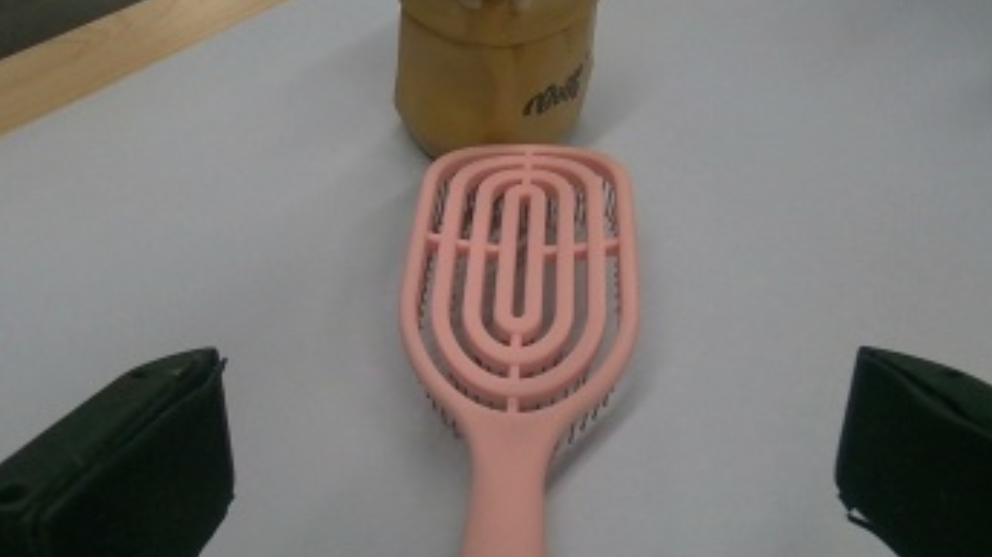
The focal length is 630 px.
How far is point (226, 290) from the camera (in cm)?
23.6
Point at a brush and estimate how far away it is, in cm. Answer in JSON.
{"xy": [511, 362], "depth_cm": 18.5}
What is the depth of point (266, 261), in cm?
24.4
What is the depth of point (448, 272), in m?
0.197
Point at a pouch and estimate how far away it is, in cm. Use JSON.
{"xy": [500, 64], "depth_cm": 22.5}
